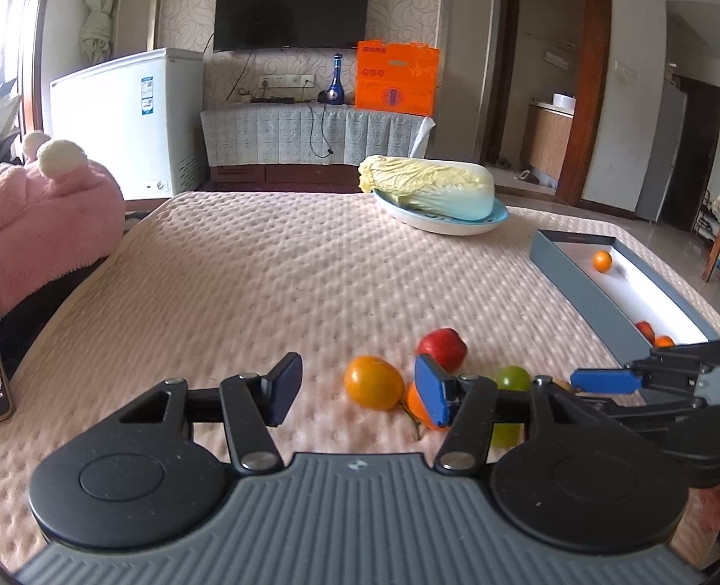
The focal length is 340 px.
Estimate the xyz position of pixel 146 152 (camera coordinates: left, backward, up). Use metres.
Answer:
(1.059, -1.346, 0.648)

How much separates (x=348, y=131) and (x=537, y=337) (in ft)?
5.155

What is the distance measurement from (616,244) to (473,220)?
0.238m

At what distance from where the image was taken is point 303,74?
1757 mm

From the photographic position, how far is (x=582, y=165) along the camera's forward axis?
84.11 inches

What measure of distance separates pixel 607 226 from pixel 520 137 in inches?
125.15

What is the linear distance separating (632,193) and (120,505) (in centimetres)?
353.1

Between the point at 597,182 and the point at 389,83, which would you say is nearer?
the point at 389,83

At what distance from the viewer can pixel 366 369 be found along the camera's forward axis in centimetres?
20.0

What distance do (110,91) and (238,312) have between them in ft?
5.580

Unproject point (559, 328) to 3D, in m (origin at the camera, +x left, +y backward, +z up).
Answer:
(-0.198, -0.286, -0.046)

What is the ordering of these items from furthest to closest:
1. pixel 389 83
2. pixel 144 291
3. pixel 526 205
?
pixel 526 205
pixel 389 83
pixel 144 291

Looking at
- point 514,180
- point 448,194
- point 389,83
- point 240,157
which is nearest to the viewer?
point 448,194

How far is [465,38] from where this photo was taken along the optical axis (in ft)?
5.341

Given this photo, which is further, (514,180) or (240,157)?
(514,180)

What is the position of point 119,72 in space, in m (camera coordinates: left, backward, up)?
(1.163, -1.068, 1.018)

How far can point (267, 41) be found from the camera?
155.8 cm

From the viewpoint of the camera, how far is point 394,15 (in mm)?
1566

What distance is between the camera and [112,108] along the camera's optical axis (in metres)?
1.166

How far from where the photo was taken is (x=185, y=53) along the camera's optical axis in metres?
1.281

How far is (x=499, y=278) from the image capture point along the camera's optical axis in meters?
0.354

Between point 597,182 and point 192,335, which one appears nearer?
point 192,335

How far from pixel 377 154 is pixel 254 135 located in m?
0.658
